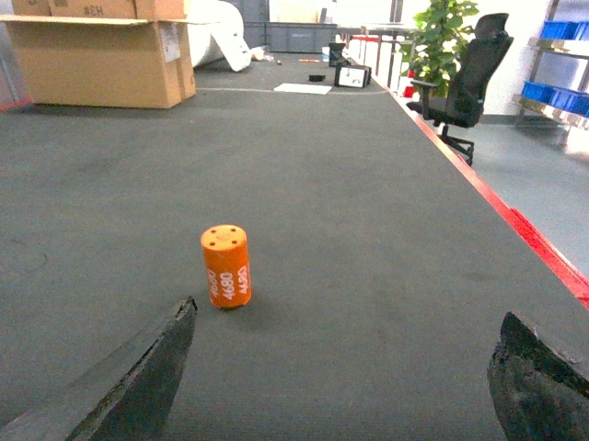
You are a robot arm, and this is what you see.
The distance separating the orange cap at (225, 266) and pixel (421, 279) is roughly 9.3 inches.
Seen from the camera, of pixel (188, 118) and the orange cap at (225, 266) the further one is pixel (188, 118).
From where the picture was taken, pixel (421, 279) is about 17.6 inches away.
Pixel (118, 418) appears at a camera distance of 2.5 inches.
